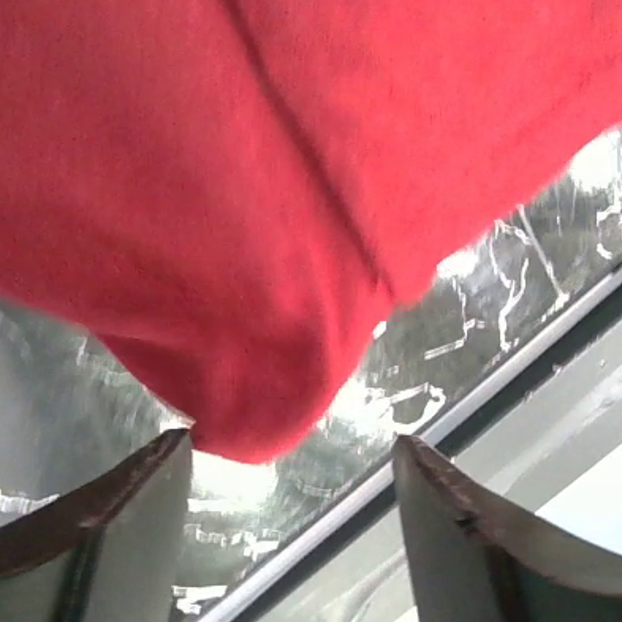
The separation between the fingertips and the cloth @ (219, 173) measures 6.5 centimeters.
